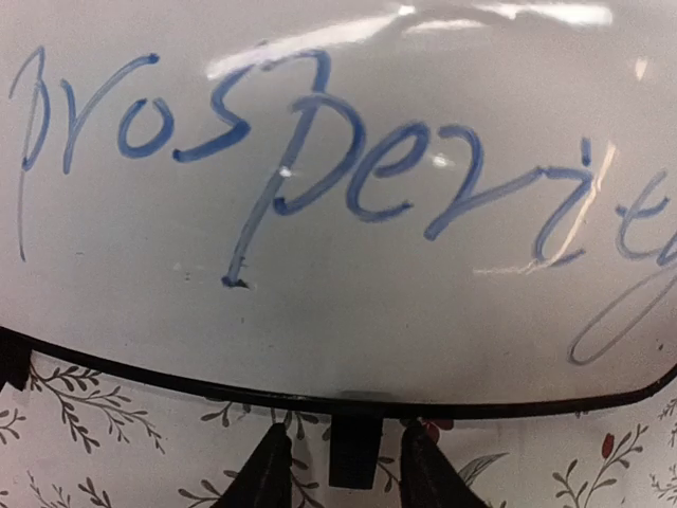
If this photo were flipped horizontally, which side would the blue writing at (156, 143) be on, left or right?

right

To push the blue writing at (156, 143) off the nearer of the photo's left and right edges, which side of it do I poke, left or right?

right

